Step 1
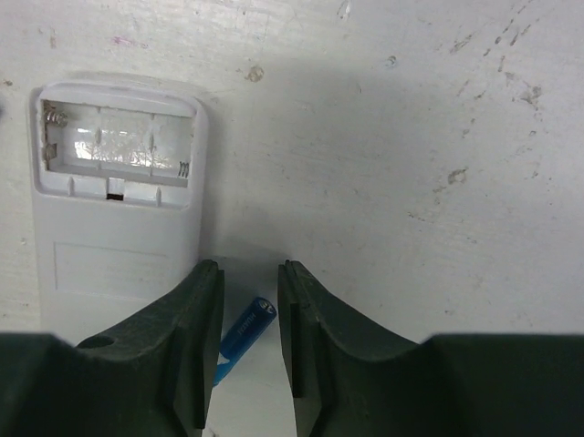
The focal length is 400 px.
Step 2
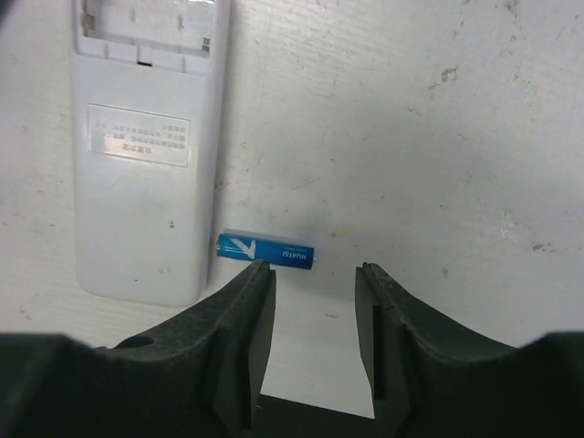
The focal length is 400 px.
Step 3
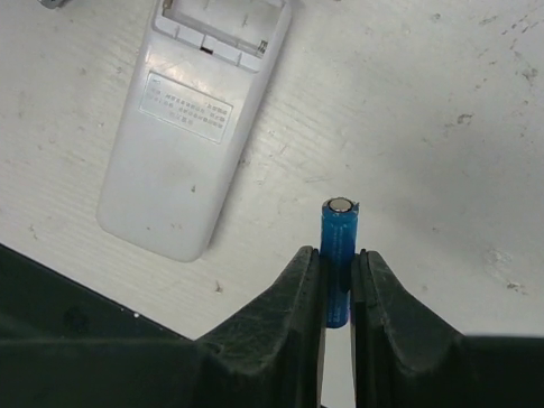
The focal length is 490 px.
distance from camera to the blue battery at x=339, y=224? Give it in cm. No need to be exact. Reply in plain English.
Close to 13 cm.
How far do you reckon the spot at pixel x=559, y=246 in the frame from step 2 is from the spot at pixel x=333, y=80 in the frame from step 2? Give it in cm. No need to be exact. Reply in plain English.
Around 13 cm.
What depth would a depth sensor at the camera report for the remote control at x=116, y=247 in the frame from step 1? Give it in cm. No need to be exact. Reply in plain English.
Somewhere near 13 cm.
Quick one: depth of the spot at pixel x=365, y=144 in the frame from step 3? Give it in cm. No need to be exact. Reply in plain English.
Approximately 22 cm.
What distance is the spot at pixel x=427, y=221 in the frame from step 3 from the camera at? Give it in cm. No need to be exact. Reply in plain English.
Maybe 23 cm.
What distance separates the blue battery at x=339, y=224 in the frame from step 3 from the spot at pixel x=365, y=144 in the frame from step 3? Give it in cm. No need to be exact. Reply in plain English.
About 10 cm, straight-line.
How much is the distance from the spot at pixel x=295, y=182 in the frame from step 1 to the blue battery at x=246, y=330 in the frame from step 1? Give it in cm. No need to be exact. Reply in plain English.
Straight line: 6 cm.
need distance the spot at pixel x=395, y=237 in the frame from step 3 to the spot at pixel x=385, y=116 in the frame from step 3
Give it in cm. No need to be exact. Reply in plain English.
Somewhere around 6 cm.
